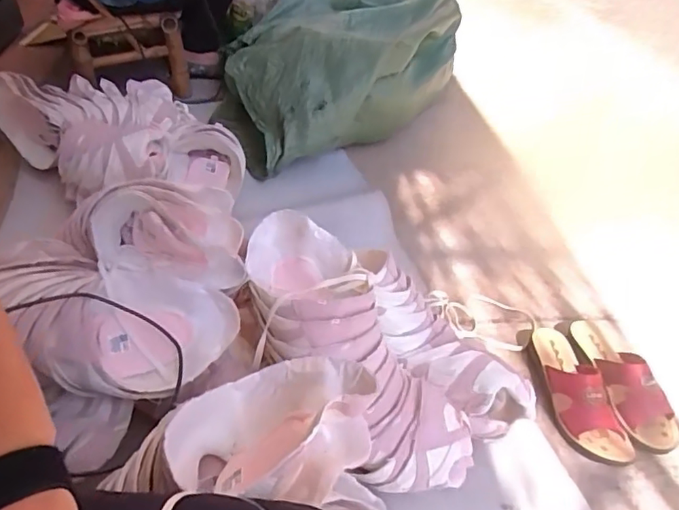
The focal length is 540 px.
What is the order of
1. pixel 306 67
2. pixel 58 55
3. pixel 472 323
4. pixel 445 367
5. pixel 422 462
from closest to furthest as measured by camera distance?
pixel 422 462, pixel 445 367, pixel 472 323, pixel 306 67, pixel 58 55

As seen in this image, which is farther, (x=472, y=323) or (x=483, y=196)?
(x=483, y=196)

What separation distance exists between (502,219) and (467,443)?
23.79 inches

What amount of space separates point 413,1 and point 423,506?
1139 millimetres

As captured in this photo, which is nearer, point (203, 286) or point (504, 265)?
point (203, 286)

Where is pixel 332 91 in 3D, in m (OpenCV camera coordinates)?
(-0.016, -0.357, 1.150)

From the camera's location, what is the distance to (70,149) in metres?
1.020

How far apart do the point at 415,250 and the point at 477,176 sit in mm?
331

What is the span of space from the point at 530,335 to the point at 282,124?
2.162ft

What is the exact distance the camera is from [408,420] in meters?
0.700

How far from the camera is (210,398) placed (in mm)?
561

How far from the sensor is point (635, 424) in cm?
85.9

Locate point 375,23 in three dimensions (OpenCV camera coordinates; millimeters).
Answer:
(85, -559, 1268)

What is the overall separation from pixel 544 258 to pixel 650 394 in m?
0.326

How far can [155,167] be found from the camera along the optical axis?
101.9 cm

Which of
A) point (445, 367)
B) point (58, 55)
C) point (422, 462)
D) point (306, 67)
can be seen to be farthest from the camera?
point (58, 55)

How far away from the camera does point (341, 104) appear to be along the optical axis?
3.860ft

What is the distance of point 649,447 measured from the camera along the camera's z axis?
840mm

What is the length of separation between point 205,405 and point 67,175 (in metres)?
0.677

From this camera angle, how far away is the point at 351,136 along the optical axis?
1.324m

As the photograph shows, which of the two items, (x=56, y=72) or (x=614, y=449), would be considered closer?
(x=614, y=449)

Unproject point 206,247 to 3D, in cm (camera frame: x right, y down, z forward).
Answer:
(-18.0, -1.1, 71.9)

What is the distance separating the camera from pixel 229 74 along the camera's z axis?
4.109 feet
